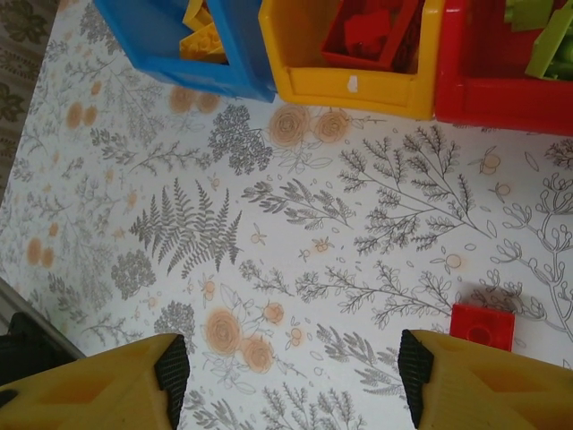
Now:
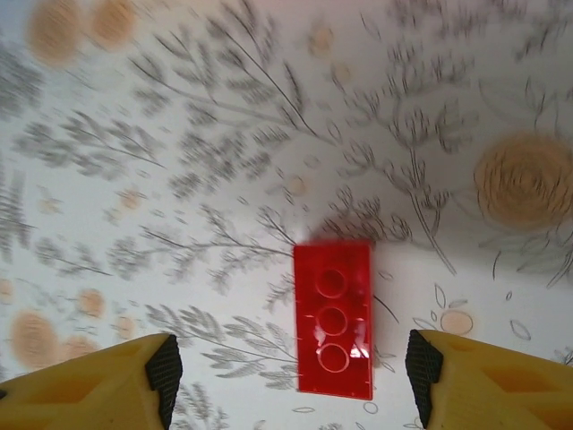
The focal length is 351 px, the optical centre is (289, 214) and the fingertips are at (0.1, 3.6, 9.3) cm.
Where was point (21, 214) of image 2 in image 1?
[235, 239]
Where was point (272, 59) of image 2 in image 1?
[449, 170]
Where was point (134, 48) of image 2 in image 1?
[345, 145]
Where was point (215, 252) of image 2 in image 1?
[381, 296]
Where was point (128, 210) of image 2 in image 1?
[318, 253]
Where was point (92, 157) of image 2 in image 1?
[298, 211]
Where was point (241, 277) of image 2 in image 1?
[398, 318]
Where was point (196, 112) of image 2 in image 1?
[384, 195]
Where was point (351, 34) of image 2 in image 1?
[515, 163]
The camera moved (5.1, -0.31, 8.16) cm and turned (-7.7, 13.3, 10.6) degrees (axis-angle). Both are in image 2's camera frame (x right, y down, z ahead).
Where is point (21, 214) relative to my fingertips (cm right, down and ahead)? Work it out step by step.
Same point in image 1: (235, 239)
Lens distortion: small
Without the rotation = (235, 239) rotated by (7.7, -13.3, -10.6) degrees = (149, 210)
Shift in x = 149 - 21 = 128 px
Pixels from centre = 149 - 289 = -140 px
Depth = (focal length * move right - pixels from centre * move ahead) / shift = (351 * 5.1 - (-140) * 8.16) / 128 = (1790.1 - (-1142.4)) / 128 = 2932.5 / 128 = 22.9 cm
Right of the camera ~ -17.7 cm
Down from the camera ~ 0.0 cm
From the fingertips = (right, down, depth) - fingertips = (-17.7, 0.0, 22.9) - (0.1, 3.6, 9.3) = (-17.8, -3.6, 13.6) cm
Would the fingertips close on that exact spot? no
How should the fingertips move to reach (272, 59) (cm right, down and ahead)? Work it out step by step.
Same point in image 1: (449, 170)
Lens distortion: small
Without the rotation = (449, 170) rotated by (7.7, -13.3, -10.6) degrees = (348, 105)
Shift in x = 348 - 272 = 76 px
Pixels from centre = 348 - 289 = 59 px
Depth = (focal length * move right - pixels from centre * move ahead) / shift = (351 * 5.1 - 59 * 8.16) / 76 = (1790.1 - 481.44) / 76 = 1308.66 / 76 = 17.2 cm
Right of the camera = (x - centre x) * depth / focal length = (272 - 289) * 17.2 / 351 = -0.8 cm
Down from the camera = (y - centre y) * depth / focal length = (59 - 214) * 17.2 / 351 = -7.6 cm
From the fingertips = (right, down, depth) - fingertips = (-0.8, -7.6, 17.2) - (0.1, 3.6, 9.3) = (-0.9, -11.2, 7.9) cm
Would the fingertips close on that exact spot? no
